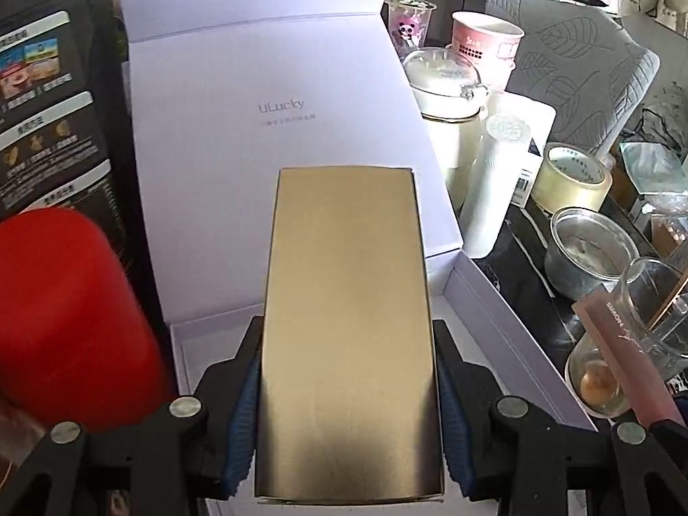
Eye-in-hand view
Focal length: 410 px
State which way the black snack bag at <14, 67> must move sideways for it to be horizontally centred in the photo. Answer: right
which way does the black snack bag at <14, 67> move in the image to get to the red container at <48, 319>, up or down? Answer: down
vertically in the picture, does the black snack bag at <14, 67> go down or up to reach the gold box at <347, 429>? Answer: down
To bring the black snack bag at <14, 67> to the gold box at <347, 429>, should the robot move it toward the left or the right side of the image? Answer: right
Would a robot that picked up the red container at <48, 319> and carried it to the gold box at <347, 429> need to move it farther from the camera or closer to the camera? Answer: closer
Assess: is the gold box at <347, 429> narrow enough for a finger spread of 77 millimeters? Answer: yes
